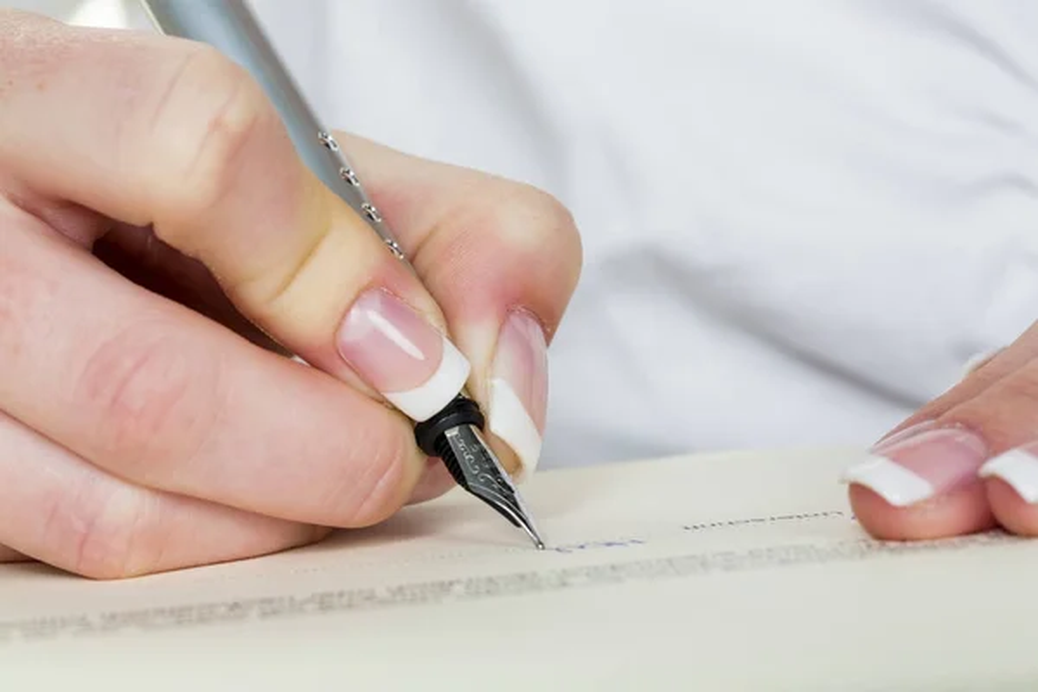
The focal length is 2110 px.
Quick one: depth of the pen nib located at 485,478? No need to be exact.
207 mm
